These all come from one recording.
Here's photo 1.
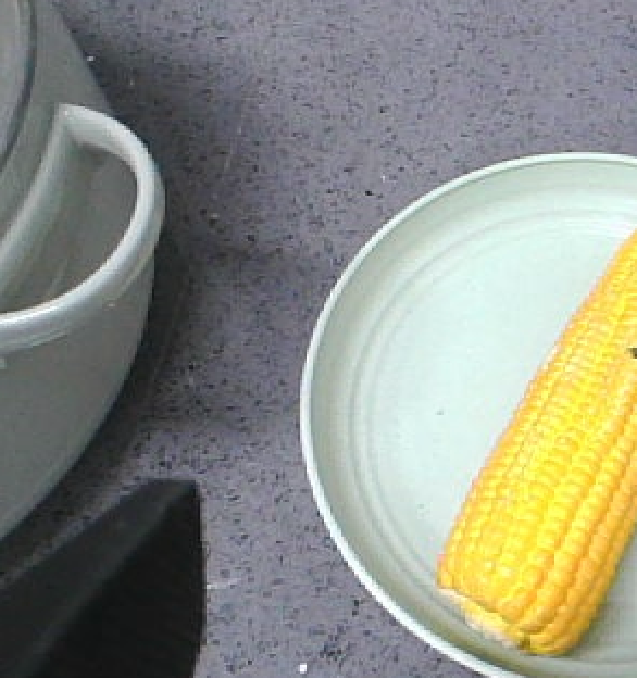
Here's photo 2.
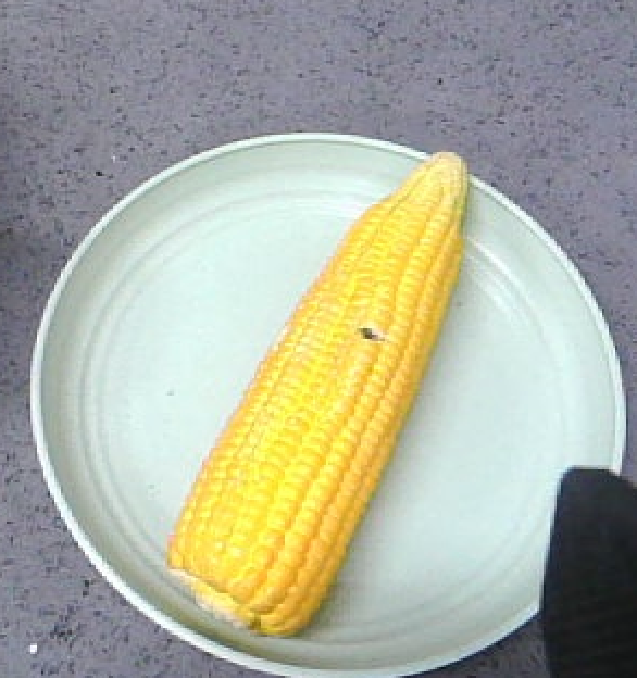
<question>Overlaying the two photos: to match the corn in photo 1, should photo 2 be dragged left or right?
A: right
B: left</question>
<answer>A</answer>
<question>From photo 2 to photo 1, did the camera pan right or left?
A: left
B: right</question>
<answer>A</answer>
